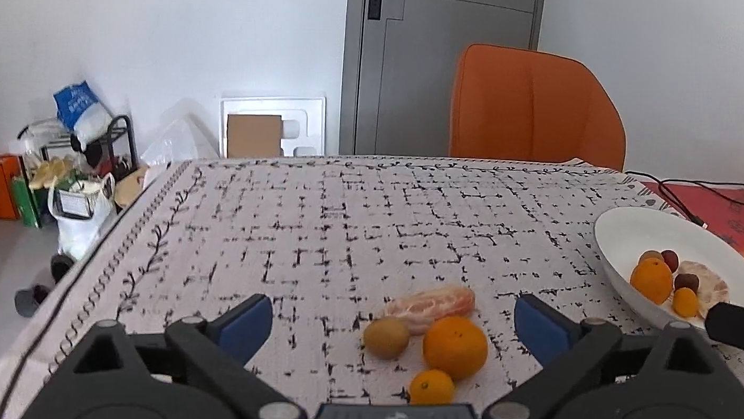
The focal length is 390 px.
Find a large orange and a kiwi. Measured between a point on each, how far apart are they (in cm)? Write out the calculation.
Large orange: pixel (453, 342), depth ≈ 20.9 cm
Kiwi: pixel (386, 337), depth ≈ 22.4 cm
Difference across the image ≈ 3.8 cm
Depth difference = 22.4 - 20.9 = 1.5 cm
Straight-line distance = √(difference across the image² + depth difference²) = √(3.8² + 1.5²) = 4.1 cm
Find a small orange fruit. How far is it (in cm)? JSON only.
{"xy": [432, 387], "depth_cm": 19.1}
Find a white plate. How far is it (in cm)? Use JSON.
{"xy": [626, 232], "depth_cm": 35.1}
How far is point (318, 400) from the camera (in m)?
0.197
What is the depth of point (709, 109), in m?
0.787
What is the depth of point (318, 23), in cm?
148.7
